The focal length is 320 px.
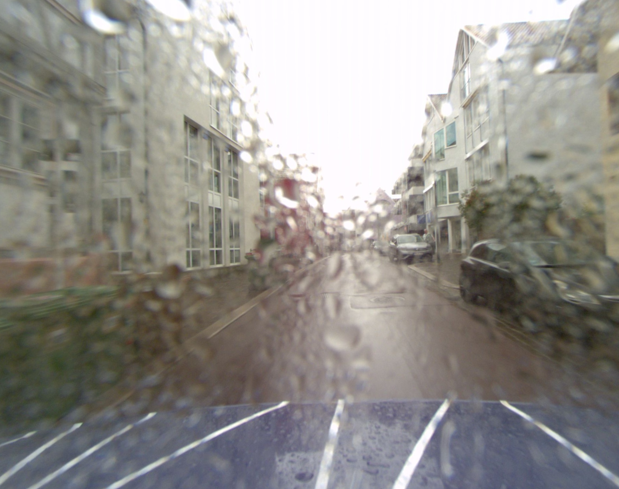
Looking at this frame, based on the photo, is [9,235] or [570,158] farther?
[570,158]

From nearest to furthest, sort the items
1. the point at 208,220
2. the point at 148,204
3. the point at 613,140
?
the point at 613,140 → the point at 148,204 → the point at 208,220

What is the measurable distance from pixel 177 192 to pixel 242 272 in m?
5.71

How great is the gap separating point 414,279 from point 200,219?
8862 millimetres

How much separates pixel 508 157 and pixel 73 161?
59.8ft

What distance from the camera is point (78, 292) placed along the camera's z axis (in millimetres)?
5898

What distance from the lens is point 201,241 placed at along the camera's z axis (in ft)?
44.5

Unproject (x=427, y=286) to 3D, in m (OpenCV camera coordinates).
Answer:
(3.78, 1.31, 9.62)

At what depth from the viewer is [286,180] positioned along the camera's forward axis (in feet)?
116

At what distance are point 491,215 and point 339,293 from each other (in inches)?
364

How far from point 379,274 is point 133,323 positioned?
31.5ft

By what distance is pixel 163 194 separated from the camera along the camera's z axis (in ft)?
36.7

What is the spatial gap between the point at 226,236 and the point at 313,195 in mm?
26265

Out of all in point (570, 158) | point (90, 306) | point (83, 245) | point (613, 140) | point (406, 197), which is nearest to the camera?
point (90, 306)

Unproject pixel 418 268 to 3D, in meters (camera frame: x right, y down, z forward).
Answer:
(4.84, 1.08, 13.45)

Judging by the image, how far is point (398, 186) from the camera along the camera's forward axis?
47.0 meters

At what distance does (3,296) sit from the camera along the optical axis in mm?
4764

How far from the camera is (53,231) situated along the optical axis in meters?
5.66

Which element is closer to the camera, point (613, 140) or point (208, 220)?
point (613, 140)

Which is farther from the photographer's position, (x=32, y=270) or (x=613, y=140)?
(x=613, y=140)

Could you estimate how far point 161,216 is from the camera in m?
11.1

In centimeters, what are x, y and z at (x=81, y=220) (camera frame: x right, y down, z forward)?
(-404, -43, 616)

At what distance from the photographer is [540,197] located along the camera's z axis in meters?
12.1
